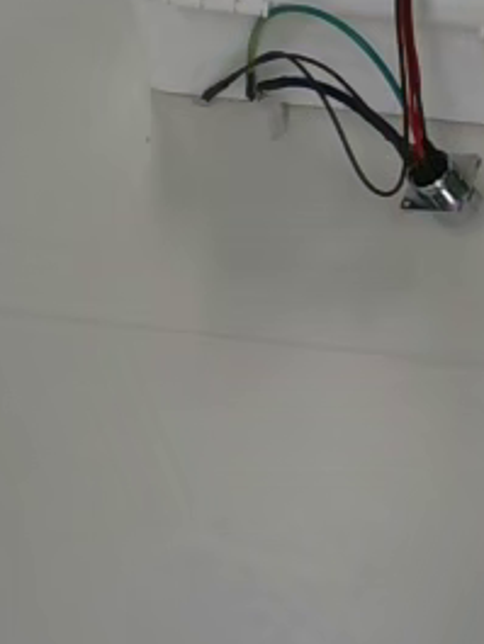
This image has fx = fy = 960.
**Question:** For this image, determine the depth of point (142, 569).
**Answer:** roughly 40.6 centimeters

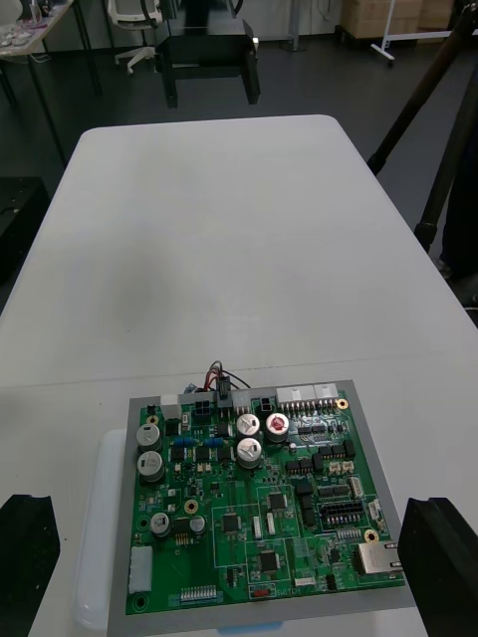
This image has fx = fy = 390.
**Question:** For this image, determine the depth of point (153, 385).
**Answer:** roughly 50.6 centimeters

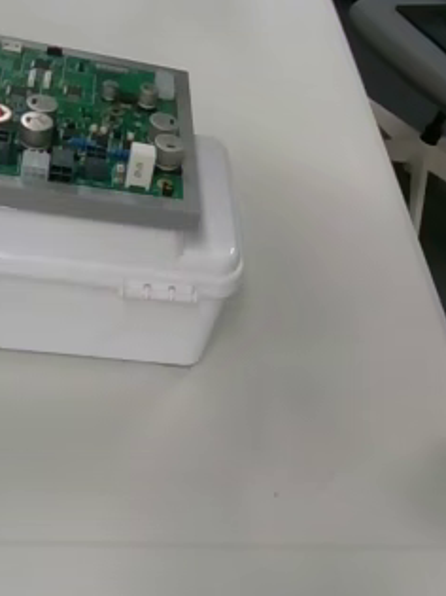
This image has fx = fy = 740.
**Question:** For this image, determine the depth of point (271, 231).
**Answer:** roughly 69.8 centimeters

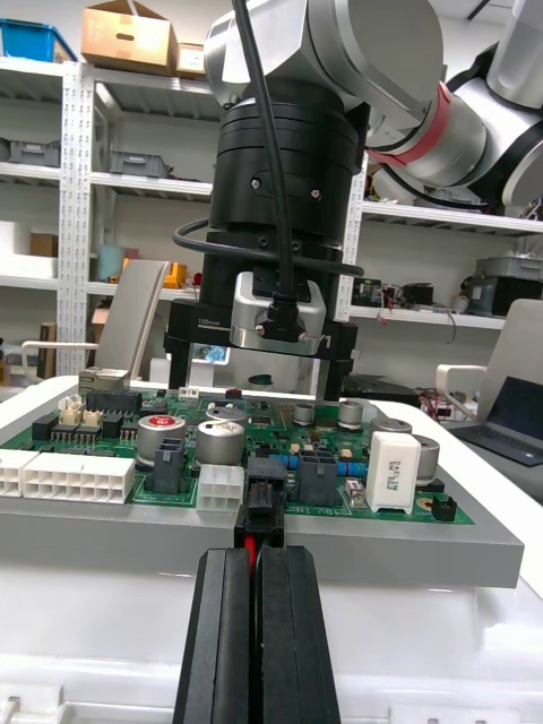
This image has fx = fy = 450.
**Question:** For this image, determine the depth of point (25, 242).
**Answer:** roughly 245.0 centimeters

